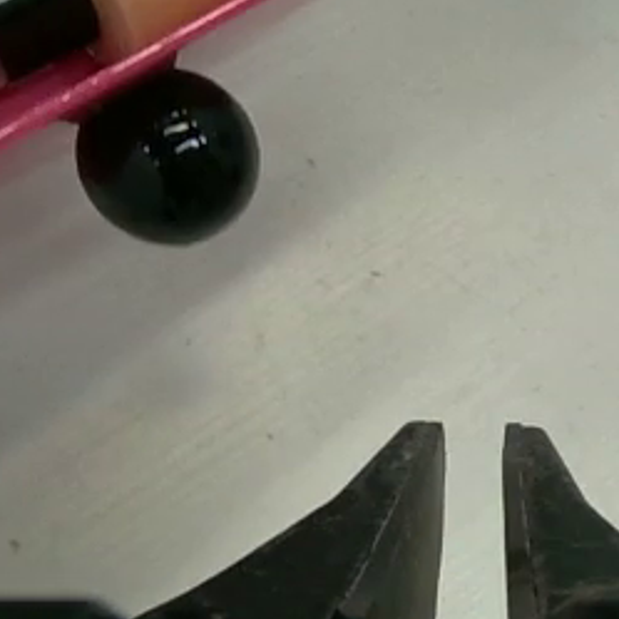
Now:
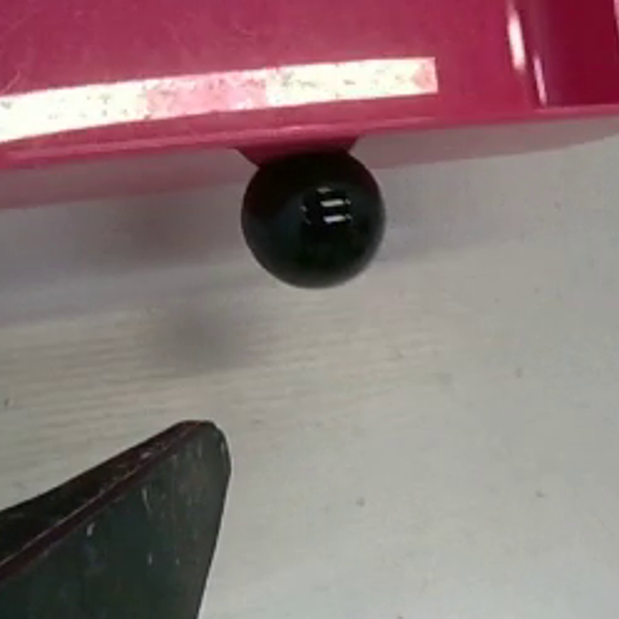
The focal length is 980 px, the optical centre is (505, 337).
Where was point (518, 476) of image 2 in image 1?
[352, 265]
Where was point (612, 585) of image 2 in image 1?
[491, 336]
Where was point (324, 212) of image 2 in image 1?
moved
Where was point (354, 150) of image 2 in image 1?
moved
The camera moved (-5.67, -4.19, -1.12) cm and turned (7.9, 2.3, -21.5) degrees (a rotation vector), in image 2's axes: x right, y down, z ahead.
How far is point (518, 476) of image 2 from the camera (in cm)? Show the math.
Same point in image 1: (352, 265)
Lens distortion: small
With the camera's turn undone = (352, 265) rotated by (-7.9, -2.3, 21.5) degrees = (325, 339)
Disparity in x = 325 − 518 = -193 px
Pixels from centre = 325 − 505 = -180 px
Depth = (focal length × move right − pixels from centre × move ahead) ÷ disparity = (980 × (-5.67) − (-180) × (-1.12)) ÷ (-193) = (-5556.6 − 201.6) ÷ (-193) = -5758.2 ÷ (-193) = 29.8 cm
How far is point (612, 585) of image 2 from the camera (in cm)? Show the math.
Same point in image 1: (491, 336)
Lens distortion: small
With the camera's turn undone = (491, 336) rotated by (-7.9, -2.3, 21.5) degrees = (428, 456)
Disparity in x = 428 − 612 = -184 px
Pixels from centre = 428 − 505 = -77 px
Depth = (focal length × move right − pixels from centre × move ahead) ÷ disparity = (980 × (-5.67) − (-77) × (-1.12)) ÷ (-184) = (-5556.6 − 86.24) ÷ (-184) = -5642.84 ÷ (-184) = 30.7 cm
